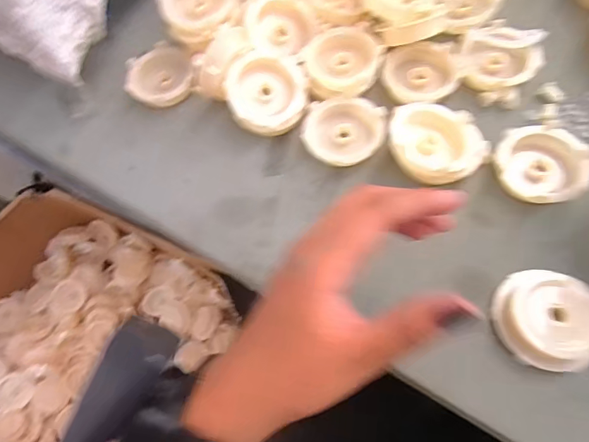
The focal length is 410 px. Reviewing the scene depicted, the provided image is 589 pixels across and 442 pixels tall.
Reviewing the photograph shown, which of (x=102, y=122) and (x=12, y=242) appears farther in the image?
(x=12, y=242)

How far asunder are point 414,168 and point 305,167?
81mm

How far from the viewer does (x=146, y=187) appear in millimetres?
323

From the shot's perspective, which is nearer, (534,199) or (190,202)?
(534,199)

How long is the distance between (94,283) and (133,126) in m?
0.502

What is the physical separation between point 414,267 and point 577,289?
0.294 feet

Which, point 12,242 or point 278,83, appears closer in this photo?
point 278,83

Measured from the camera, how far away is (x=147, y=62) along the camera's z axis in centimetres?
35.5

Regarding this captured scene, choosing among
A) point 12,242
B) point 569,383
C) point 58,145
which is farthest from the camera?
point 12,242

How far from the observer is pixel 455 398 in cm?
23.8

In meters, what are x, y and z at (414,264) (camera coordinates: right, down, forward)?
(0.078, 0.028, 0.266)

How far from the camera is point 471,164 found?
279mm

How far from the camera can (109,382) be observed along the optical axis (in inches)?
7.01

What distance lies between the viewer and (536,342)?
9.18 inches

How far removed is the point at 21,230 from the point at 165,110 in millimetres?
564

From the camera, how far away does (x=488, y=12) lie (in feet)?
1.075

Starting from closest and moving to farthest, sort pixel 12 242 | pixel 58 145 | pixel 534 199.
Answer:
pixel 534 199 → pixel 58 145 → pixel 12 242

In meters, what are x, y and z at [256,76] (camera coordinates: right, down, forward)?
(-0.029, -0.112, 0.317)

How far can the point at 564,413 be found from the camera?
231 mm

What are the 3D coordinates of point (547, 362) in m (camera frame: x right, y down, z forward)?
(0.143, 0.080, 0.231)

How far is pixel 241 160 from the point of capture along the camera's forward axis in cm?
32.0

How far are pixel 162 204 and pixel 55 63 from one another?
130 millimetres

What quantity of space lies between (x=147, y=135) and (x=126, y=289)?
50.2cm
